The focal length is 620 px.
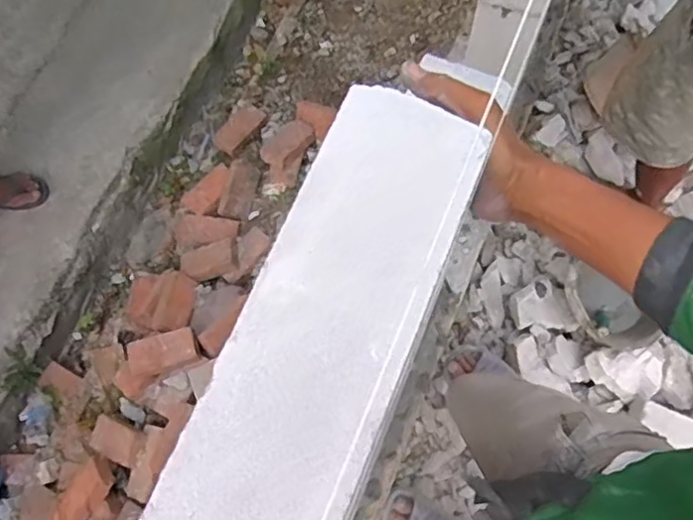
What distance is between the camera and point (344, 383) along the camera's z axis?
1.142 feet

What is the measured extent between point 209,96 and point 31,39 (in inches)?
22.96

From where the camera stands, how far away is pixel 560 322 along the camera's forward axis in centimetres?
148.6

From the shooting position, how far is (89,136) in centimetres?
181.9

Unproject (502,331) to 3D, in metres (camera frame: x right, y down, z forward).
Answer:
(0.381, 0.175, 1.515)

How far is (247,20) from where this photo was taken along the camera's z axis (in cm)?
208.9

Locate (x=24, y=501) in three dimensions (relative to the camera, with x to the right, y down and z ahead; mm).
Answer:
(-778, 584, 1503)

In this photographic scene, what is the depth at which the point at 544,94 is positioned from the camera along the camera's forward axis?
1.638 m

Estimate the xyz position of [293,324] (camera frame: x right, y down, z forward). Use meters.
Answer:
(-0.031, 0.037, 0.360)

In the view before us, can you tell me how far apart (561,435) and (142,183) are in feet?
5.161

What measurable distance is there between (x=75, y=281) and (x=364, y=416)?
5.220ft

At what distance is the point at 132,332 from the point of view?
1638 millimetres

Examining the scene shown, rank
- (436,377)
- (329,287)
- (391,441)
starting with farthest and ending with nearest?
(436,377) → (391,441) → (329,287)

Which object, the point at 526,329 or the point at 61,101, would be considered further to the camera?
the point at 61,101

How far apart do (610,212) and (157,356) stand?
1.198 meters

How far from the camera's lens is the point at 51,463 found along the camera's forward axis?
153.2cm

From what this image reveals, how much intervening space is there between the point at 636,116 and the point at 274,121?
1.001 meters

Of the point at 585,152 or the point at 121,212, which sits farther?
the point at 121,212

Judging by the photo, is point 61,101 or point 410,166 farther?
point 61,101

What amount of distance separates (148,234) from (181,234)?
236 millimetres

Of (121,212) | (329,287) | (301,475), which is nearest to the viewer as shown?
(301,475)

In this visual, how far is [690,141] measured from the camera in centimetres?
115.7

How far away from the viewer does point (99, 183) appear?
5.903 ft
